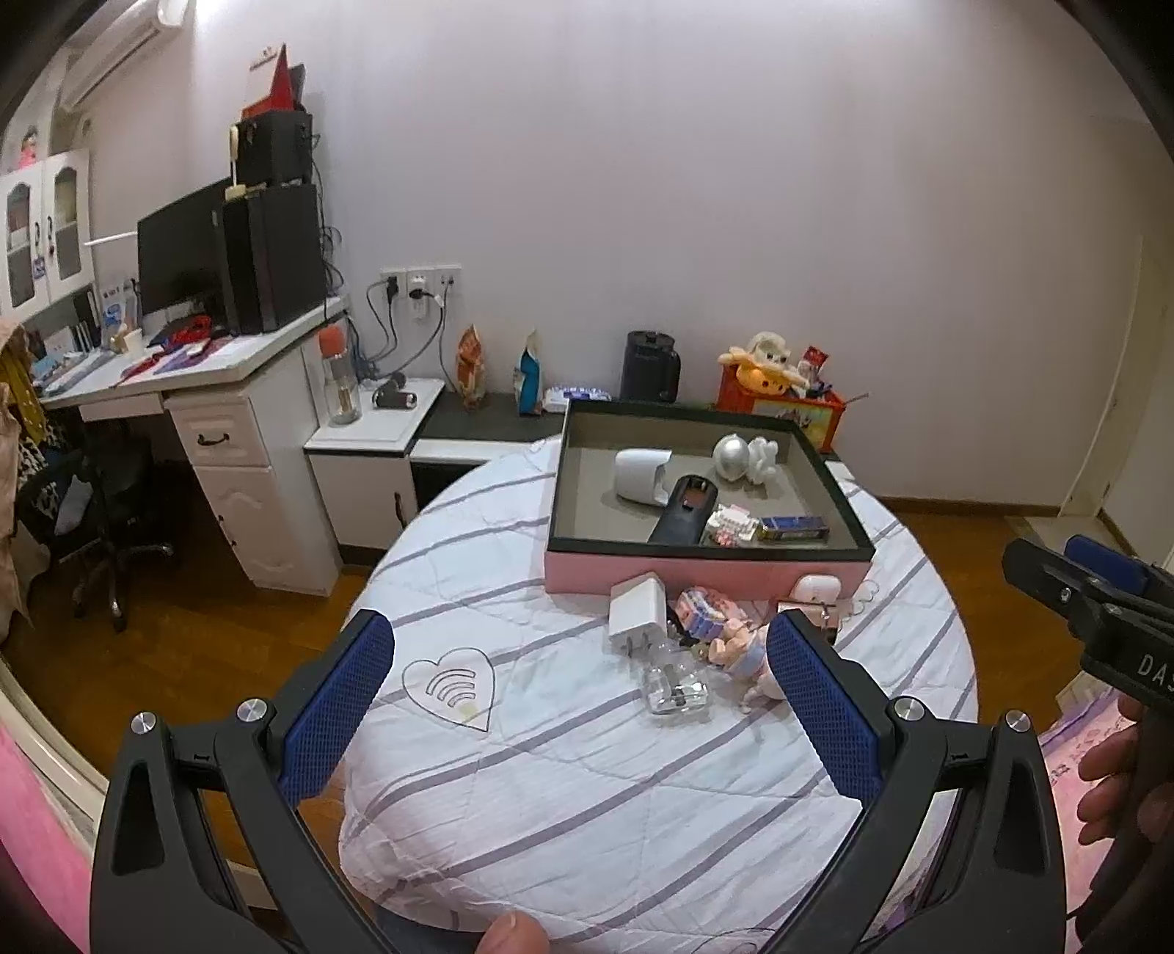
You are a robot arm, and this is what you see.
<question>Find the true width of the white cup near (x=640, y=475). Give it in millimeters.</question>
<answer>46</answer>
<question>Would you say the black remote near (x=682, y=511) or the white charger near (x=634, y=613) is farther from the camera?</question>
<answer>black remote</answer>
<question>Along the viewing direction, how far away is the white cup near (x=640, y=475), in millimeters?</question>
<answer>425</answer>
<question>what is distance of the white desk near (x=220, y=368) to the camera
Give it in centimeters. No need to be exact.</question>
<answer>71</answer>
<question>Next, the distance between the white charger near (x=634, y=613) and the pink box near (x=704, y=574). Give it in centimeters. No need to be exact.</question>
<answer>7</answer>
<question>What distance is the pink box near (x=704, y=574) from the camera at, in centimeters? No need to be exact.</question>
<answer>34</answer>
